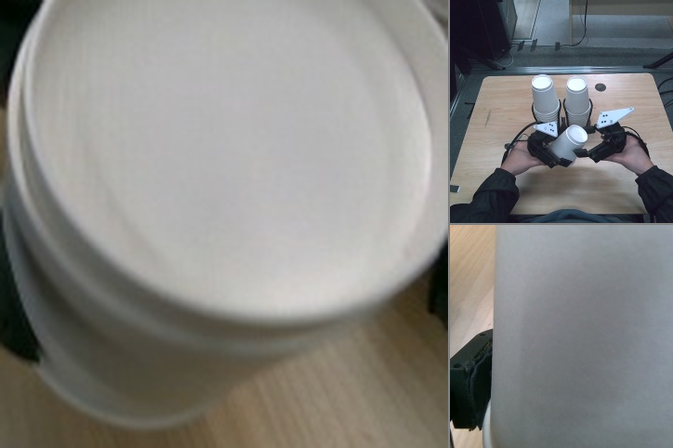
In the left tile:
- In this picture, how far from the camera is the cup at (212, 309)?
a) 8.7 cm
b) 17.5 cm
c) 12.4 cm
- a
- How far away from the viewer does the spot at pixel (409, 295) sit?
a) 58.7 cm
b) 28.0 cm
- b
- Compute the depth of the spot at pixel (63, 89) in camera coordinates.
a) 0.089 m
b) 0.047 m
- a
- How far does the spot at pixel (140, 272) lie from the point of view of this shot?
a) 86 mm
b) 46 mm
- a
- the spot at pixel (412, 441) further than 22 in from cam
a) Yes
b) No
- b
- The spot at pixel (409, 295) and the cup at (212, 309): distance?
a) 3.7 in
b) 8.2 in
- b
